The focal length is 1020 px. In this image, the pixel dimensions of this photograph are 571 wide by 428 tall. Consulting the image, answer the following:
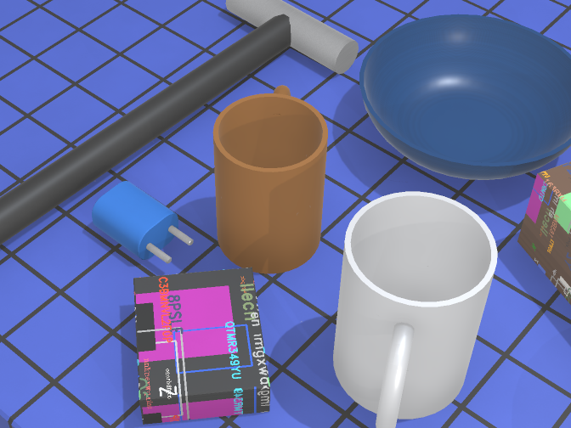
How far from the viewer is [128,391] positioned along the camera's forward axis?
0.565m

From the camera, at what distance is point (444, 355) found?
0.518 meters

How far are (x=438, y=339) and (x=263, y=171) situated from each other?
133 millimetres

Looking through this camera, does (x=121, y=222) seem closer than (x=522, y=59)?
Yes

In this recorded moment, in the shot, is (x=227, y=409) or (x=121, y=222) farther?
(x=121, y=222)

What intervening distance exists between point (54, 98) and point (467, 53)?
29.9cm

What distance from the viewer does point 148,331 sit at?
1.842ft

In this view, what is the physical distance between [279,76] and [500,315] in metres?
0.252

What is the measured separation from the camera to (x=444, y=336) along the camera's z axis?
50.4 centimetres

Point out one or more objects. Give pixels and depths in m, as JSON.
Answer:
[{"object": "bowl", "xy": [475, 95], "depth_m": 0.733}, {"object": "mug", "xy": [417, 267], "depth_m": 0.574}, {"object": "box", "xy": [200, 346], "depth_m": 0.556}, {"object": "hammer", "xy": [148, 124], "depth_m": 0.681}]

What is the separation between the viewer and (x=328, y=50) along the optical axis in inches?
29.05

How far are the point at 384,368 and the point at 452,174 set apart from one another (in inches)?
6.63

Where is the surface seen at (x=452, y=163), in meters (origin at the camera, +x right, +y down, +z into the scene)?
(0.103, -0.031, 0.632)

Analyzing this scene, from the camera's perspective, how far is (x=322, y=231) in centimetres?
64.8

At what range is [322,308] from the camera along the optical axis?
60.7 centimetres

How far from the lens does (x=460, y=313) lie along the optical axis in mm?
494

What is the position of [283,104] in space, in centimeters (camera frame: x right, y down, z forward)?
(-0.1, -6.5, 60.4)

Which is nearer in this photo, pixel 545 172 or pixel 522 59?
pixel 545 172
